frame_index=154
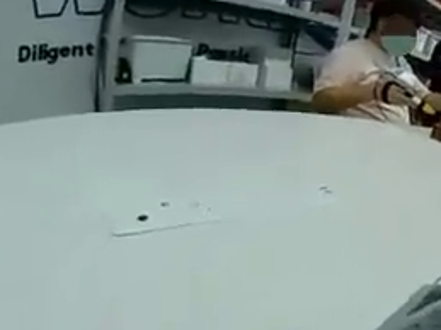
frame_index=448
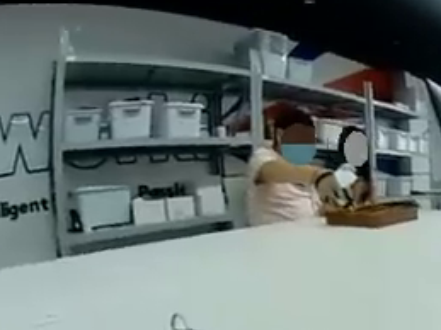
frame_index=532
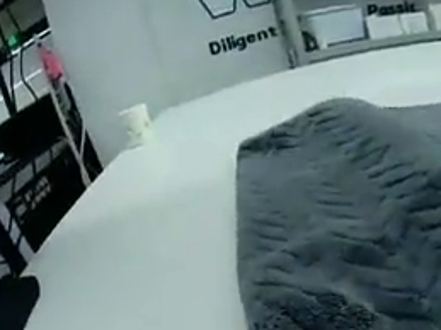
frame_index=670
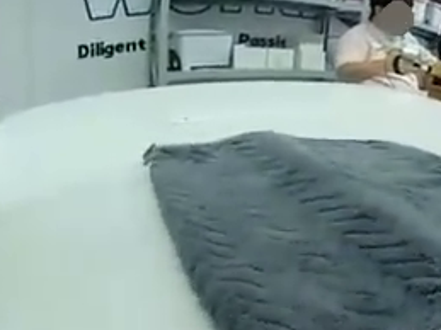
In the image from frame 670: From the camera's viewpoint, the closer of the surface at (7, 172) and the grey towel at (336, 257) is the grey towel at (336, 257).
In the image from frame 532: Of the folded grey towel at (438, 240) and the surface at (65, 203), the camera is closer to the folded grey towel at (438, 240).
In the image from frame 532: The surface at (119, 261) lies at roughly 1.0 ft from the camera.
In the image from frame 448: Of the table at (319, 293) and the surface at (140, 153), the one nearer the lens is the table at (319, 293).
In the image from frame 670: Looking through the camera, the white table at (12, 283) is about 0.7 ft away.
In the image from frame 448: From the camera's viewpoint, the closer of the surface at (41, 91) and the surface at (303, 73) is the surface at (41, 91).
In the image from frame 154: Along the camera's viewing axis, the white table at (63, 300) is 0.7 ft out.
